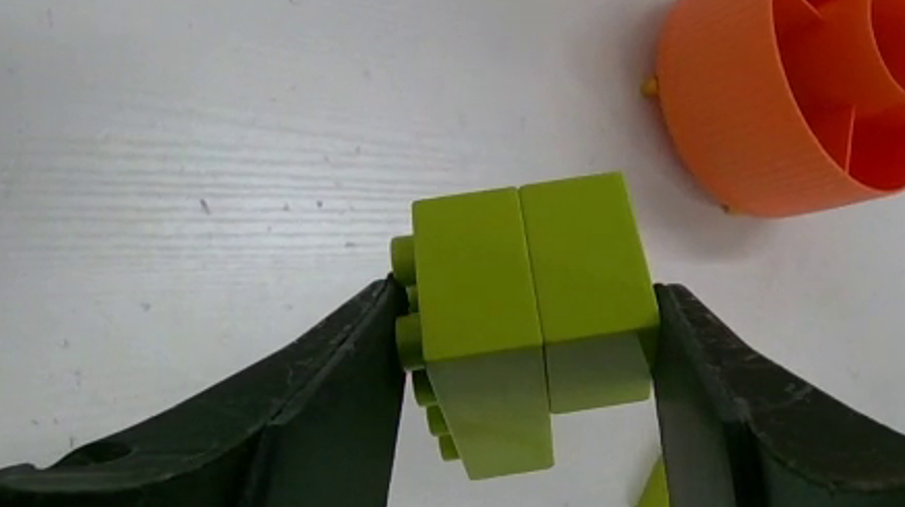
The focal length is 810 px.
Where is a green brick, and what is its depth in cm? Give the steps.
Pixel: (587, 253)
Edge pixels: (577, 179), (610, 405)
Span in pixels = sqrt((610 - 577)**2 + (405 - 179)**2) = 228 px
Actual span ~ 4.2 cm
Depth = focal length * actual span / span in pixels = 810 * 4.2 / 228 = 14.9 cm
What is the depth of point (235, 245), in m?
0.30
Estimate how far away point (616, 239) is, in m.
0.14
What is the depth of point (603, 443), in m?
0.39
